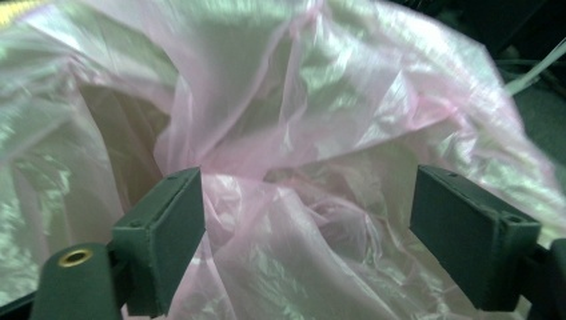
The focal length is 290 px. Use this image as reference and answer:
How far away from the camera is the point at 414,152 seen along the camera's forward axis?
5.06 inches

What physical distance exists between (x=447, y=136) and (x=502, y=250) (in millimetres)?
63

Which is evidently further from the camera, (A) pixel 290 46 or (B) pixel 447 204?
(A) pixel 290 46

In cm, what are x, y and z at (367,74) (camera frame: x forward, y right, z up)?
(10.9, 3.2, 3.2)

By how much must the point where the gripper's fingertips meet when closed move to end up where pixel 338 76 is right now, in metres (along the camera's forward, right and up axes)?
(-0.005, 0.012, 0.037)

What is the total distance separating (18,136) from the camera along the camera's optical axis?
0.306ft

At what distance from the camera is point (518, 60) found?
1529 millimetres

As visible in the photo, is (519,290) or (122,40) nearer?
(519,290)

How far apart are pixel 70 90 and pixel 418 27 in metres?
0.145

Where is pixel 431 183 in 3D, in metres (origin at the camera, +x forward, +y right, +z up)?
(0.086, 0.045, -0.007)

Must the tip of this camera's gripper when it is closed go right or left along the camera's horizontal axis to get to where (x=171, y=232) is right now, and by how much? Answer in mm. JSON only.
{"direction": "left", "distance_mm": 36}

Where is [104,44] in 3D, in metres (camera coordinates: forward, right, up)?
(0.115, -0.071, 0.046)

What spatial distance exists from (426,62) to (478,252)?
81 millimetres

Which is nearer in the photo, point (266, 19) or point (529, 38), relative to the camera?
point (266, 19)

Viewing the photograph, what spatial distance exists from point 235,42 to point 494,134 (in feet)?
0.347

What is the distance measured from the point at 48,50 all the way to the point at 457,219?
0.484ft

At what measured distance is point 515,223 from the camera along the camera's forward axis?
0.201ft

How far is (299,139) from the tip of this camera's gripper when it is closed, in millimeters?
17

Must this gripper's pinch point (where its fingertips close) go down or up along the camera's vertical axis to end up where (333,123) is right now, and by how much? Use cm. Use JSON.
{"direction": "up", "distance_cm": 2.1}

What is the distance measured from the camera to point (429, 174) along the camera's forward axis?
0.088 meters

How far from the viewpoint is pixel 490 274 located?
2.56 inches

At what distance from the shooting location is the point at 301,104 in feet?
0.370

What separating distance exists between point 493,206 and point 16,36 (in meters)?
0.159

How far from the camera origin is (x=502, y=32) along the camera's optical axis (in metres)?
1.351

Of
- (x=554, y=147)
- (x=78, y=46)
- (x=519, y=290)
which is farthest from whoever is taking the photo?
(x=554, y=147)

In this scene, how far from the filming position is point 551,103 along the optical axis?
1.514 metres

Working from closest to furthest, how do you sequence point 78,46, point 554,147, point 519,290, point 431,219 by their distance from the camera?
point 519,290 → point 431,219 → point 78,46 → point 554,147
